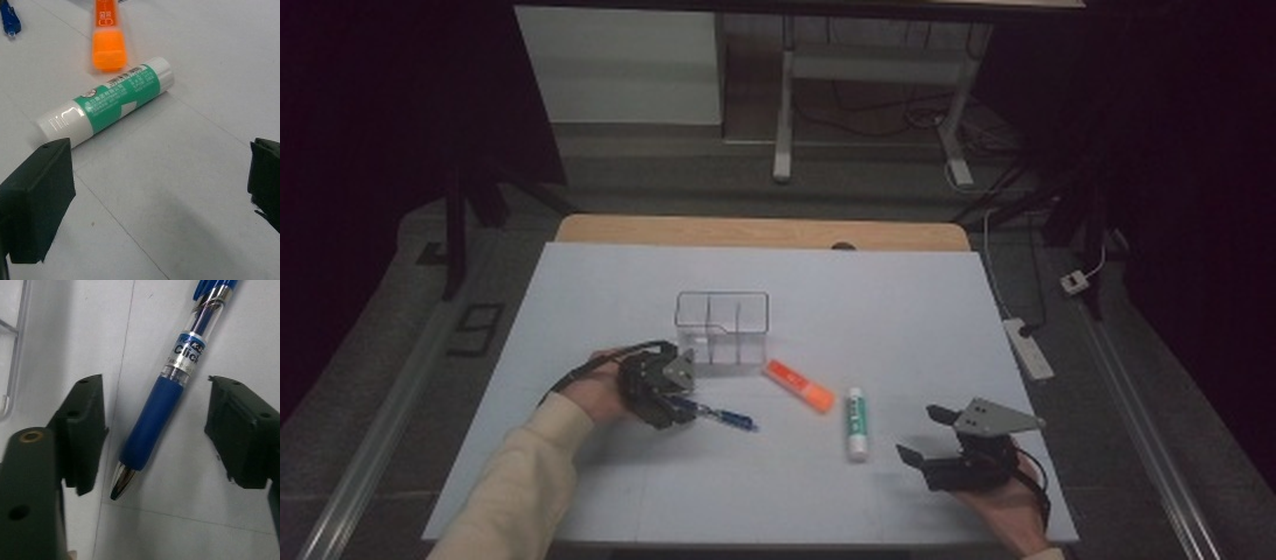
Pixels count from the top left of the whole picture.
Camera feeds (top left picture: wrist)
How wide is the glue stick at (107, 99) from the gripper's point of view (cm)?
2.4 centimetres
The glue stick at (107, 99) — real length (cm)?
9.5 centimetres
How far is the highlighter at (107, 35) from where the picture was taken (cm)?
20.9 centimetres
